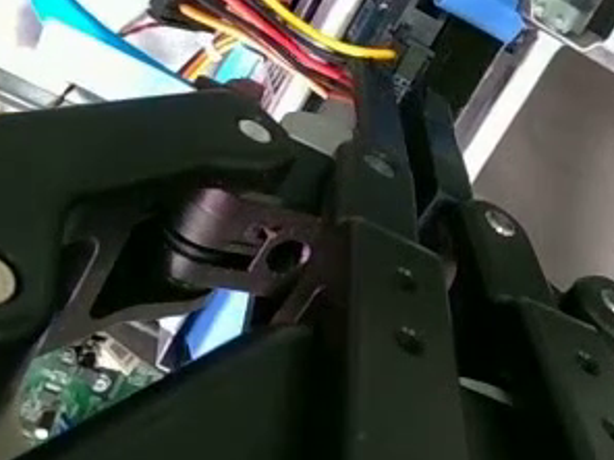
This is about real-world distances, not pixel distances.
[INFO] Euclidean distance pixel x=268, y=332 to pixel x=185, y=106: 3.6 cm
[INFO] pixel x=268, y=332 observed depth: 8.9 cm
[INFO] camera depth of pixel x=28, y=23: 29.7 cm
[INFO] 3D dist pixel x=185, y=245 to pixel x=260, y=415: 3.6 cm
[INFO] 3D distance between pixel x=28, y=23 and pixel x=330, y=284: 24.3 cm
